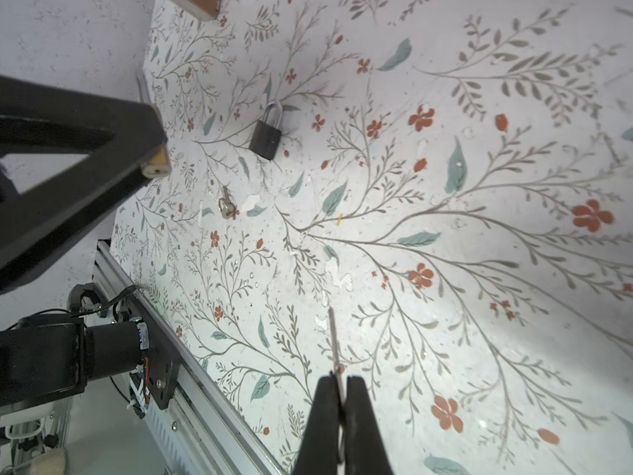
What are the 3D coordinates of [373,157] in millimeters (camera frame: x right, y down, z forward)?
(42, -54, 205)

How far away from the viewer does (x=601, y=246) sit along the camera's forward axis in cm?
12.0

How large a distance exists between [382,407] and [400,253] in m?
0.096

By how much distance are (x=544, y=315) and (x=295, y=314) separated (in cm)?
17.5

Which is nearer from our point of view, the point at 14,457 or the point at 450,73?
the point at 450,73

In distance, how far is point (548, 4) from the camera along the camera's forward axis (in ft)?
0.449

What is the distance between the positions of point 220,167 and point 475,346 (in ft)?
1.006

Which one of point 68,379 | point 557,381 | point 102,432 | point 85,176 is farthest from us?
point 102,432

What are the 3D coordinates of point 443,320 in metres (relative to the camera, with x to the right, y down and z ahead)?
(0.076, 0.046, 0.166)

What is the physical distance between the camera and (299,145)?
0.846ft

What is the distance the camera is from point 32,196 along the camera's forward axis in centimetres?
10.0

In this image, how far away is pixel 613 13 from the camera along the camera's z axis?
0.393 feet

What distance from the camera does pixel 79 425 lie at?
0.632 metres

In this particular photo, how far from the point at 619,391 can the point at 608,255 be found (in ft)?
0.181

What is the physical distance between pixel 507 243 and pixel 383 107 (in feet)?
0.389

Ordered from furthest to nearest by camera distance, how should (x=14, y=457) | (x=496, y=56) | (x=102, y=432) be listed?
(x=14, y=457) → (x=102, y=432) → (x=496, y=56)

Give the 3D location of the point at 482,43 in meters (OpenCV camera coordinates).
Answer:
(0.098, -0.107, 0.158)

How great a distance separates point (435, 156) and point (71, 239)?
0.187 m

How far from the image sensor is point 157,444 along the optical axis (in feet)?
1.303

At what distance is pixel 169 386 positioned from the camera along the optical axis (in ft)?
1.225

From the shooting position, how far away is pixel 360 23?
0.220 metres

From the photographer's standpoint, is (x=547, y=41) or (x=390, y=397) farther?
(x=390, y=397)

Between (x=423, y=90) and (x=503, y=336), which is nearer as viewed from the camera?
(x=503, y=336)
